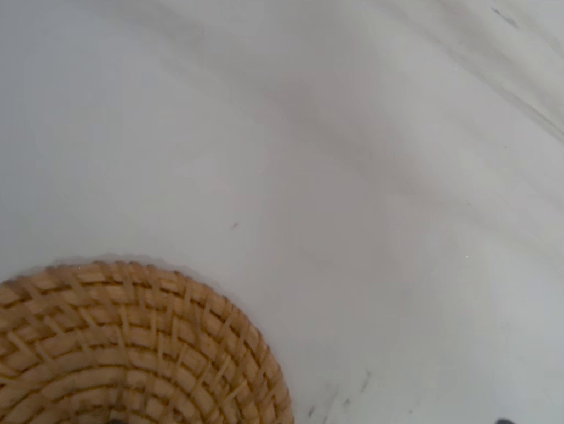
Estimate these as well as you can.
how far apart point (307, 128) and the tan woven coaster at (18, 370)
103 mm
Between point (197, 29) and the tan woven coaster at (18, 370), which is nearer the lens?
The tan woven coaster at (18, 370)
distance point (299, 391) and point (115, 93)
102 mm
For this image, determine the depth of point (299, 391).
118 mm
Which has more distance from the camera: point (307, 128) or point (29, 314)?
Point (307, 128)
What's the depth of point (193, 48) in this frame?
120 mm
